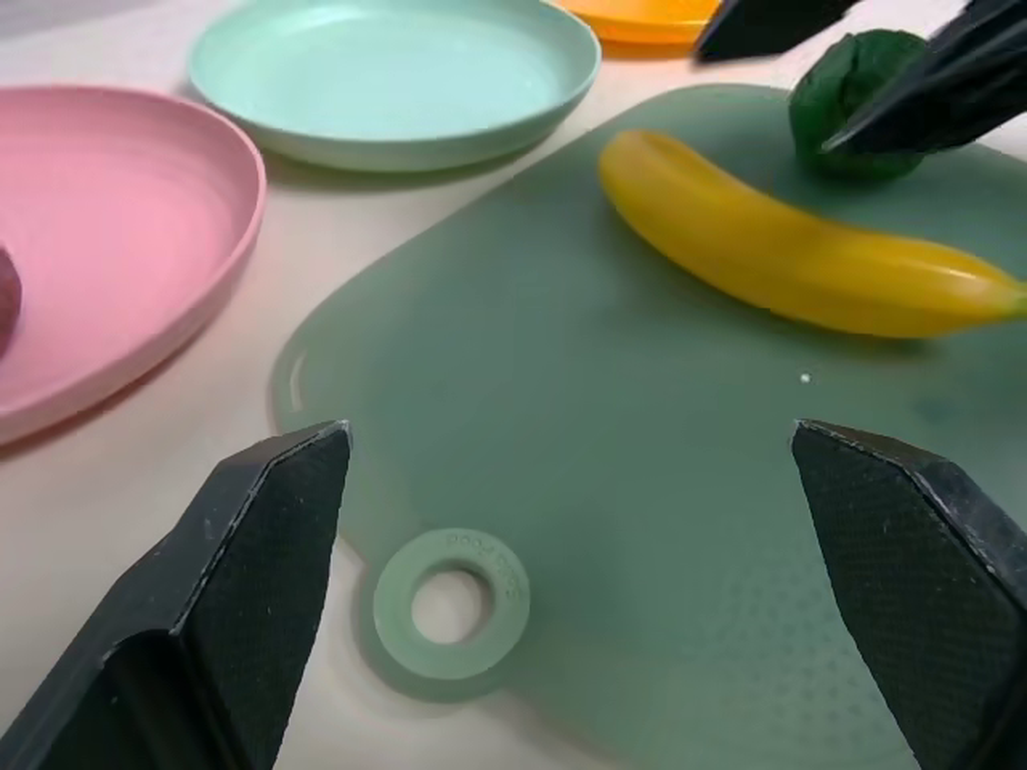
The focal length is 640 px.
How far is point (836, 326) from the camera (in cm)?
19.7
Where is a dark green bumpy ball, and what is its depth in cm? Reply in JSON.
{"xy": [860, 63], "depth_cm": 23.3}
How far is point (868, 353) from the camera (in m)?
0.196
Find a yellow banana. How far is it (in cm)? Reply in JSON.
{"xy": [799, 265], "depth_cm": 19.2}
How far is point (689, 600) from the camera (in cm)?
14.2
